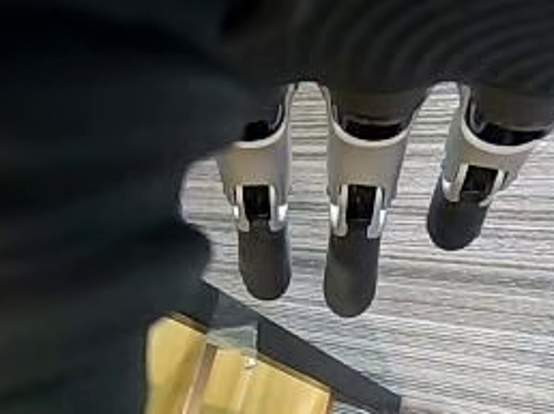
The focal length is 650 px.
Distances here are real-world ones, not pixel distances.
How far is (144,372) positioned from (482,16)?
0.051 m

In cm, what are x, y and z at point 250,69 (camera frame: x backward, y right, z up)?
(-6.7, -0.3, 1.3)

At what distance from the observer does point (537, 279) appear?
1.921 feet

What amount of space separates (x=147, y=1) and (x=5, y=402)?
0.102 feet

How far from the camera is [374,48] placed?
0.077 meters

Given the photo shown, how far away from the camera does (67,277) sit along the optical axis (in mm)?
49

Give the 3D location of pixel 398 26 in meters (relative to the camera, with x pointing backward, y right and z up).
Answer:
(-0.073, 0.013, 0.019)

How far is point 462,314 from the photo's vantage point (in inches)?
23.90

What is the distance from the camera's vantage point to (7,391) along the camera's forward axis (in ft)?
0.157

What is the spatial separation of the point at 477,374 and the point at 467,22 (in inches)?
21.86

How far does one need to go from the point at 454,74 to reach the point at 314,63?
1.9 centimetres

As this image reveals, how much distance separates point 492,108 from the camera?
0.107m

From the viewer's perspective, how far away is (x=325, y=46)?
7.5cm

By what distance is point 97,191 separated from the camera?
1.95 inches

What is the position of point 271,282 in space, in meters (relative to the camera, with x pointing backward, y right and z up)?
(-0.162, -0.001, -0.019)

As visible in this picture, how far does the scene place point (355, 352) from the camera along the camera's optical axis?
0.647 metres
